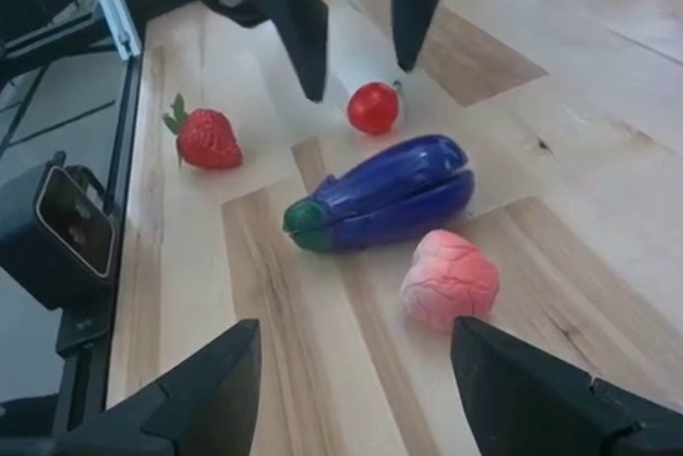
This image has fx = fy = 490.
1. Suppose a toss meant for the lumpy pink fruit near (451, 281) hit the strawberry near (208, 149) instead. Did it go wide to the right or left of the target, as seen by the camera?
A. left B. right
A
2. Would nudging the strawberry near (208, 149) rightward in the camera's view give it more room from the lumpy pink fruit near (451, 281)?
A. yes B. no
B
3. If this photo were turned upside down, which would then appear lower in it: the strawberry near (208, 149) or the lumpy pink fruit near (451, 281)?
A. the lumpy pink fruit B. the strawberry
B
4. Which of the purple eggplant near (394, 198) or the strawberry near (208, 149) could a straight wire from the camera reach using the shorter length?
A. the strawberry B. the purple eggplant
B
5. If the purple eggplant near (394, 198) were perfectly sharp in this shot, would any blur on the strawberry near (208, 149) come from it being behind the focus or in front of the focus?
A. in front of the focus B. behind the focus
B
